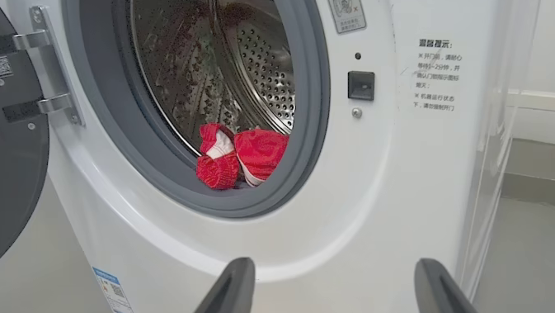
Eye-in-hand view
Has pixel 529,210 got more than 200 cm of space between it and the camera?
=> no
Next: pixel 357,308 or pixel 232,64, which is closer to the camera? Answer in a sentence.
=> Pixel 357,308 is closest.
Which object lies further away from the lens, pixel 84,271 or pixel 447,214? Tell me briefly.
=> pixel 84,271
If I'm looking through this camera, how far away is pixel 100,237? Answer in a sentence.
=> It's 62.0 cm away.
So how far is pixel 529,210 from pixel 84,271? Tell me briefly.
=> Close to 103.2 cm.
